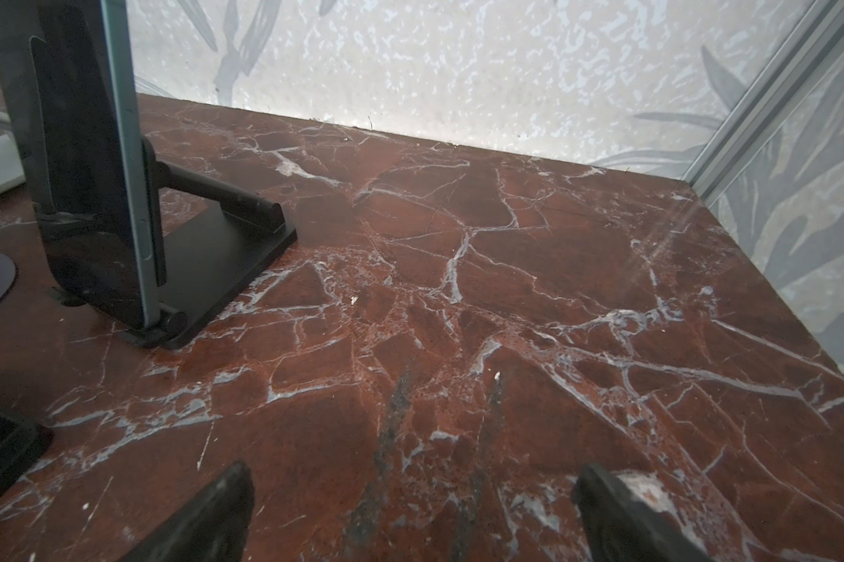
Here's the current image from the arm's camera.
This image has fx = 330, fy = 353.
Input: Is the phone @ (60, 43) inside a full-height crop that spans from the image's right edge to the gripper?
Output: no
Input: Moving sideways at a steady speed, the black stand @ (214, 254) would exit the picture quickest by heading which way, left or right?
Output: left
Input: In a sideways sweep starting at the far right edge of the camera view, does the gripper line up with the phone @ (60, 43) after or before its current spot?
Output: after
